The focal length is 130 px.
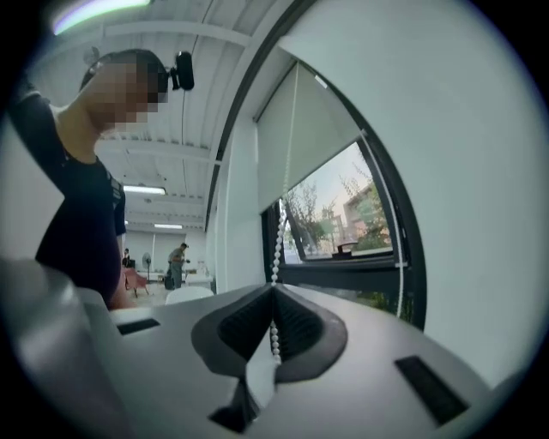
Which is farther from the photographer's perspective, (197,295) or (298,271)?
(197,295)

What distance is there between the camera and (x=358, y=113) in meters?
0.301

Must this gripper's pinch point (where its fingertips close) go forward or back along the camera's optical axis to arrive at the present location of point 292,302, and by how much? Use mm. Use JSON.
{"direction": "back", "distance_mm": 27}

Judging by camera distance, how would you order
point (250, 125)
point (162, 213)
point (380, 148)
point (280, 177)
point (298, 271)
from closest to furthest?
point (380, 148)
point (298, 271)
point (280, 177)
point (250, 125)
point (162, 213)

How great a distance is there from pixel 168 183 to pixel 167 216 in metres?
2.448

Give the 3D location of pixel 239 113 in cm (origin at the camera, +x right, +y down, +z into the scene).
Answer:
(-36.7, -109.6, 107.0)

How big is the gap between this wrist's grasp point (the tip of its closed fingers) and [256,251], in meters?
0.696

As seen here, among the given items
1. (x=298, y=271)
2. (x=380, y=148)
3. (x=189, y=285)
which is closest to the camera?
(x=380, y=148)

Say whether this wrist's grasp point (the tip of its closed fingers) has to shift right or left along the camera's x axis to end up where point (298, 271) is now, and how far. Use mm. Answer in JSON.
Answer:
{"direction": "right", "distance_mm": 116}

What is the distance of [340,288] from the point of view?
0.390 meters

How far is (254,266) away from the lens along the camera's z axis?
747mm

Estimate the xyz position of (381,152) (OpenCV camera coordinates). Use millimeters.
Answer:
(280, -183, 262)

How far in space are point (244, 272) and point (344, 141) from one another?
78.2 centimetres

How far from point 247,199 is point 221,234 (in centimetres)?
86.2

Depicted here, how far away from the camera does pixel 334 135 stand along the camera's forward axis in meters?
0.415

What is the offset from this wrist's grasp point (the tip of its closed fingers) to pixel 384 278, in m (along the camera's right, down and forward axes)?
(0.305, 0.104, 0.168)

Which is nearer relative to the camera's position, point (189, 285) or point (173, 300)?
point (173, 300)

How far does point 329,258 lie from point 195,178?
9.388ft

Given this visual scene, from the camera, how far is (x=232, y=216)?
30.15 inches

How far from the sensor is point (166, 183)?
2364 mm

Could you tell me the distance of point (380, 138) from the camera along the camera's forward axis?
0.256 m

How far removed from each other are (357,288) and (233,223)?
687 mm

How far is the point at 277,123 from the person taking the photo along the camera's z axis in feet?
2.583

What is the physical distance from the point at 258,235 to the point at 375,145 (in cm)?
73.1

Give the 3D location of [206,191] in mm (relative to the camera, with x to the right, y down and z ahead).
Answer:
(-1569, -662, 2679)

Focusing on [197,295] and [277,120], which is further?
[197,295]

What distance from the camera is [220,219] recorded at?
1.565m
